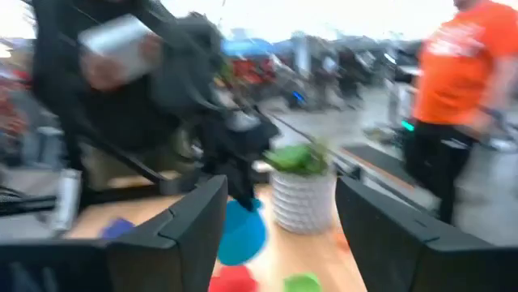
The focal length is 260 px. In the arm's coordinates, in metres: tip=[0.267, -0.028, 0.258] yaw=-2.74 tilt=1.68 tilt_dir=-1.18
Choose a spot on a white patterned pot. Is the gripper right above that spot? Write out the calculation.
White patterned pot: at (303, 193)
Spot straight below the gripper: below the image
Offset right in the image ~ 0.061 m
Offset up in the image ~ 0.372 m
Image right, in the arm's axes = (cos(yaw), sin(yaw)) = (cos(-2.74), sin(-2.74)) = (-0.920, -0.391)
Image up, in the arm's axes = (-sin(yaw), cos(yaw)) = (0.391, -0.920)
Move = offset right * image right + offset up * image up = 0.061 * (-0.920, -0.391) + 0.372 * (0.391, -0.920) = (0.089, -0.366) m
New position = tip + move = (0.267, -0.028) + (0.089, -0.366) = (0.356, -0.394) m
Distance to move = sqrt(0.089**2 + (-0.366)**2) = 0.377 m
Lined up (within 0.02 m)? 0.377 >= 0.02, so no
